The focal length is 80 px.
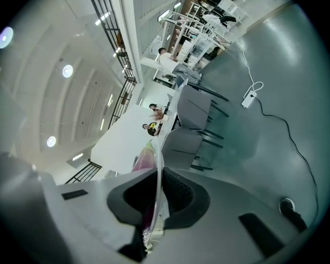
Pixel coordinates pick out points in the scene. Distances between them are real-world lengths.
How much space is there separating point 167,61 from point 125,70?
4069 millimetres

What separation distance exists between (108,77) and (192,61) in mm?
6726

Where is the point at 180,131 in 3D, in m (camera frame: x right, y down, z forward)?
(0.140, -0.005, 0.715)

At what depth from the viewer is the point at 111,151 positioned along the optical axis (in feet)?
13.044

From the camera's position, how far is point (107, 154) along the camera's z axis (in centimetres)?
394.5

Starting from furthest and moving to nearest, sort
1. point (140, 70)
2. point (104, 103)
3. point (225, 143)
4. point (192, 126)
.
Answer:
point (104, 103), point (140, 70), point (225, 143), point (192, 126)

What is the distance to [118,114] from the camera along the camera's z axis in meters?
5.378

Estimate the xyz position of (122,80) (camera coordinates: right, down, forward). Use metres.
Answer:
(-4.249, -5.107, 6.728)

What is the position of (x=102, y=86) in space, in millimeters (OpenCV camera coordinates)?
(-5339, -3948, 5303)

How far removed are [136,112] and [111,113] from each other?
5.512 m

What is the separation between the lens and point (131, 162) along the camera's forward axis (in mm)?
4268

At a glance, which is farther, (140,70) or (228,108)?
(140,70)

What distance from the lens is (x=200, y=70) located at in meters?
2.601

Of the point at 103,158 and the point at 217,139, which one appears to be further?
the point at 103,158

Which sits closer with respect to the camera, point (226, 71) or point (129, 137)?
point (226, 71)

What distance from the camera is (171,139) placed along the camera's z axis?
2.220 ft

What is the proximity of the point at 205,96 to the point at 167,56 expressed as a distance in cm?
228.3

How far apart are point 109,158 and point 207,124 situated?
5.015 metres

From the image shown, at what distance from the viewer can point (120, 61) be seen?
3191 mm

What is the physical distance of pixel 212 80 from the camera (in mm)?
1619

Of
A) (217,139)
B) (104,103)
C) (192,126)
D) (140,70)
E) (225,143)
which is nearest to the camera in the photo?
(192,126)

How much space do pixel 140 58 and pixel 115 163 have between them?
544.7cm

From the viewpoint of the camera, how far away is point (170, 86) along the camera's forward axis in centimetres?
719.8
